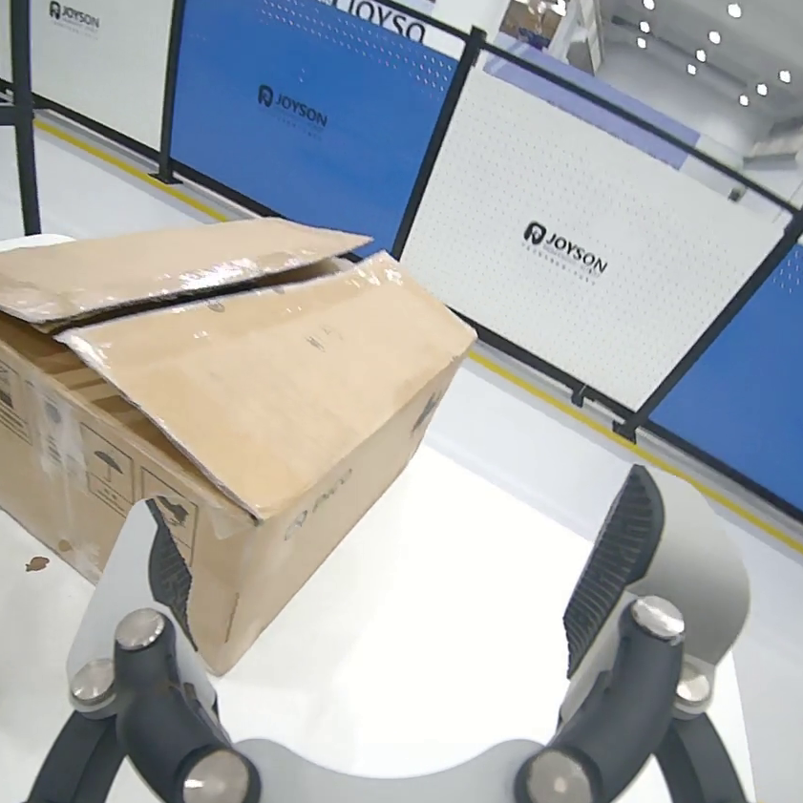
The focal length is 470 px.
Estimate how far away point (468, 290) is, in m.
2.428
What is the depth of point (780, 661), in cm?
153.8
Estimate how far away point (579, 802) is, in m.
0.053
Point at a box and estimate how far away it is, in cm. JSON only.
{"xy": [239, 377], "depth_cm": 23.5}
